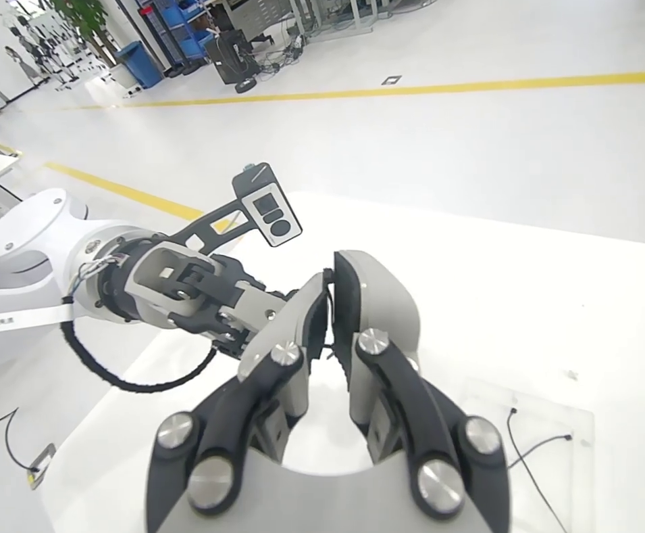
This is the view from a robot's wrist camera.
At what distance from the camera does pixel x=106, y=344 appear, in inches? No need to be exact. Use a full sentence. The camera is separated from pixel x=106, y=344 by 62 in.
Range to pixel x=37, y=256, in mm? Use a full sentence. Along the camera's viewing axis, pixel x=37, y=256 is 219 mm out.
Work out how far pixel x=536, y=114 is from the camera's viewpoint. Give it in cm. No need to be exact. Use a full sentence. The depth of pixel x=536, y=114 is 155 cm.
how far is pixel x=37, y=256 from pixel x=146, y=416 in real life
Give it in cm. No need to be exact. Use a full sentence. Pixel x=146, y=416 and pixel x=37, y=256 are 29 cm apart.
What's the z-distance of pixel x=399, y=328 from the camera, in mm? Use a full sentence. The distance from the camera to pixel x=399, y=328 is 97 mm.
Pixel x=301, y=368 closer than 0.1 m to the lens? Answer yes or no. Yes.
